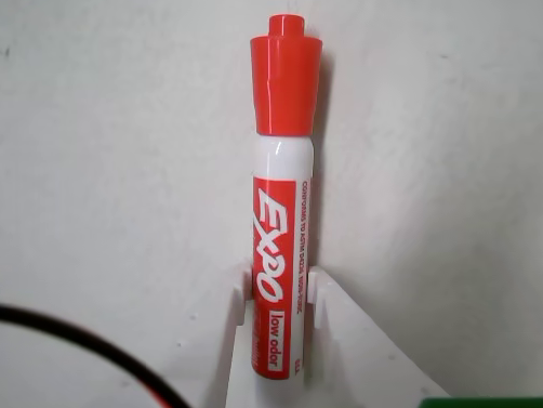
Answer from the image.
Input: Range to pixel 432,161? Answer in a sentence.
Output: Looking through the camera, pixel 432,161 is about 127mm away.
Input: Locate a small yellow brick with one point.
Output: I can't find the small yellow brick in this picture.
Input: Pixel 171,304 vs the red marker: is the first one nearer the camera? True or false?
Output: False
